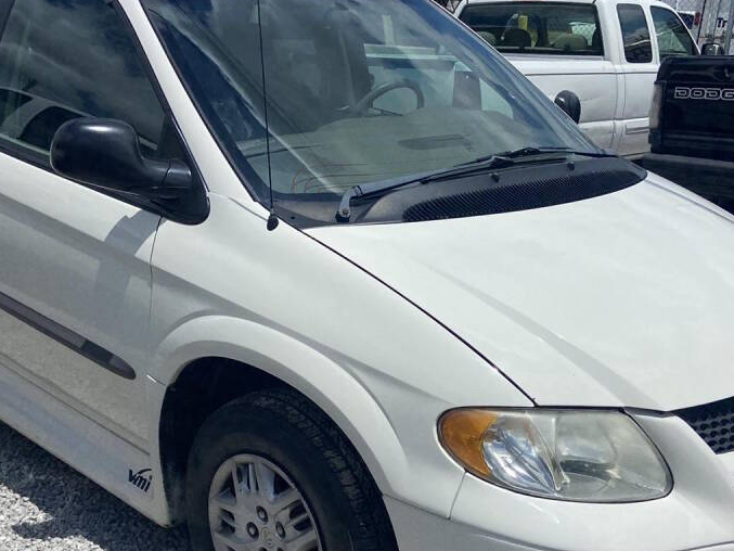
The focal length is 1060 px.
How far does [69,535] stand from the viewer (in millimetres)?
3466

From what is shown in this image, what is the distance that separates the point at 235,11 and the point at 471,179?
911 mm

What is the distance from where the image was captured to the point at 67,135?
9.21 feet

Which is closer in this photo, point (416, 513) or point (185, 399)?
point (416, 513)

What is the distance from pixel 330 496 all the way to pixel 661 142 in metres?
4.91

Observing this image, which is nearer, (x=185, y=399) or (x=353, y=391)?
(x=353, y=391)

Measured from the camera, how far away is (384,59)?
3581 millimetres

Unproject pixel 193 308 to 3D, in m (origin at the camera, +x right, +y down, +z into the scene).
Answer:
(-0.46, 0.09, 2.81)

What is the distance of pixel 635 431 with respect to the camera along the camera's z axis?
93.9 inches

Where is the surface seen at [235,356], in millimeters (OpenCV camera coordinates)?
(-337, 207, 2697)

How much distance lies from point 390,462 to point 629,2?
319 inches

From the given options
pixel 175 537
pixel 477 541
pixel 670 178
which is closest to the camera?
pixel 477 541

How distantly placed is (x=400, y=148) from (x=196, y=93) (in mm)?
634

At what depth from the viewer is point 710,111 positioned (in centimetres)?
657

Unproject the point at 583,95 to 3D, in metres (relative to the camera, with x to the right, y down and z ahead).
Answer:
(1.80, -1.49, 8.94)

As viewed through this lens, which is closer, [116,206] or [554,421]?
[554,421]

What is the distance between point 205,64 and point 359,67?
0.59m

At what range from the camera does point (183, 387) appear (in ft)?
9.71

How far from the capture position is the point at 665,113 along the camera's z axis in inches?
267

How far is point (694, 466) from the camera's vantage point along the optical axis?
239cm

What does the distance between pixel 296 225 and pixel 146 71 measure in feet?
2.47

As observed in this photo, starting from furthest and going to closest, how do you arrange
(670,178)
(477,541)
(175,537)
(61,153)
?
(670,178) > (175,537) > (61,153) > (477,541)

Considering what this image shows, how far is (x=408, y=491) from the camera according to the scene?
239cm
